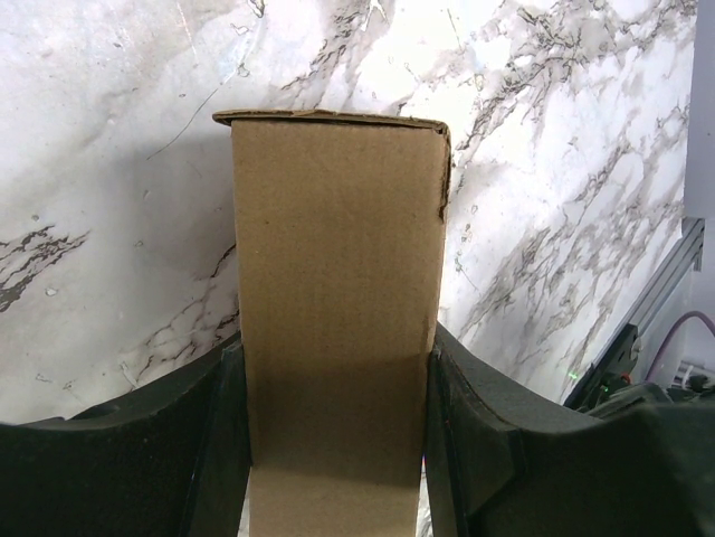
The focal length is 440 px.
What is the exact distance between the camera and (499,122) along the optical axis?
26.6 cm

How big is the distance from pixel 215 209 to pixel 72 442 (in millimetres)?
128

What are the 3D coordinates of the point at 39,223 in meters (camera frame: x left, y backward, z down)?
(0.098, -0.132, -0.016)

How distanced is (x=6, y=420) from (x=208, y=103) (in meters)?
0.124

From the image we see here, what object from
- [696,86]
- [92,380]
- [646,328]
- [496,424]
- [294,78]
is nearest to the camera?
[496,424]

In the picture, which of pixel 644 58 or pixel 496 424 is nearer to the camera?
pixel 496 424

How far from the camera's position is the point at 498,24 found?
24.4 cm

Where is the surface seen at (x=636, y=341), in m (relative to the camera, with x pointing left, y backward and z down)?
(-0.333, -0.526, 0.082)

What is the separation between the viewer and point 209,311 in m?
0.175

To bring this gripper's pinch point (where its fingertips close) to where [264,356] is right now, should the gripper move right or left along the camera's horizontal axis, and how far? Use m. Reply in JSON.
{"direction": "left", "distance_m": 0.018}

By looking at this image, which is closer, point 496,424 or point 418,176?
point 496,424

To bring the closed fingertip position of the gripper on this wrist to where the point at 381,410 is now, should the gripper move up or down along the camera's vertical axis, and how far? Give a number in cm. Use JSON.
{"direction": "down", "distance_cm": 1.8}

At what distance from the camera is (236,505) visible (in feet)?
0.363

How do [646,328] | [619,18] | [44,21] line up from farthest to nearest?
[646,328] > [619,18] > [44,21]

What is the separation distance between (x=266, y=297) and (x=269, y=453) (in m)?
0.048

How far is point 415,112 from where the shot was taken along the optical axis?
0.219 metres

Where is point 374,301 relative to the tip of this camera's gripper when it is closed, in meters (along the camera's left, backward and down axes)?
(-0.010, 0.041, -0.012)

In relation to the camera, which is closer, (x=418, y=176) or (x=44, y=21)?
(x=418, y=176)

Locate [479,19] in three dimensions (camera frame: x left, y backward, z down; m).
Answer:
(-0.063, -0.233, -0.137)

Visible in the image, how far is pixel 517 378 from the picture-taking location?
0.365 metres

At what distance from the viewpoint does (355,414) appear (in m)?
0.119

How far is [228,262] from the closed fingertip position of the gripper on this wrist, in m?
0.057

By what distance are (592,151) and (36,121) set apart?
1.204 feet

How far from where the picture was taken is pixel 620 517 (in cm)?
4.0

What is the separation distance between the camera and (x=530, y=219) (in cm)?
31.6

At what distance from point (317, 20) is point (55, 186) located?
0.376 feet

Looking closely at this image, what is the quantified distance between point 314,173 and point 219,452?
0.066 metres
